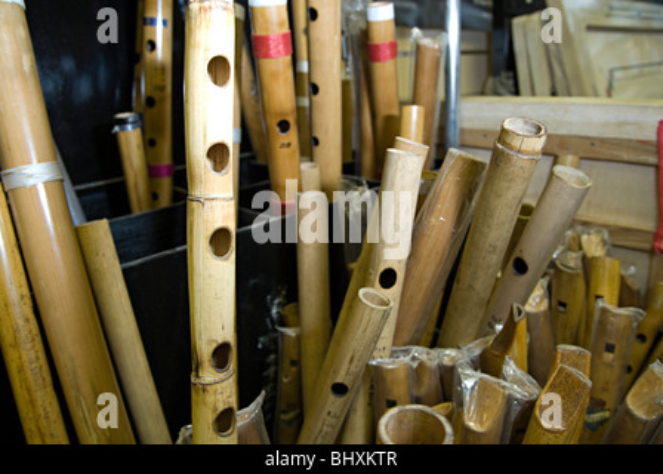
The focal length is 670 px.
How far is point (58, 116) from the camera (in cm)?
70.0
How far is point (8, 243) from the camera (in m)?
0.47
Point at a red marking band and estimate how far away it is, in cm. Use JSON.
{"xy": [273, 45], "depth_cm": 54.3}
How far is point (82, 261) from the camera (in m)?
0.51
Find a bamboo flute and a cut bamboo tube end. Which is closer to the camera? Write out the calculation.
Bamboo flute: pixel (313, 279), depth ≈ 56.9 cm
Cut bamboo tube end: pixel (413, 427), depth ≈ 42.8 cm
Depths: 42.8 < 56.9
Closer: cut bamboo tube end
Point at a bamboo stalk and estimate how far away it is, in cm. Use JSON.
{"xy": [492, 228], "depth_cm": 50.1}
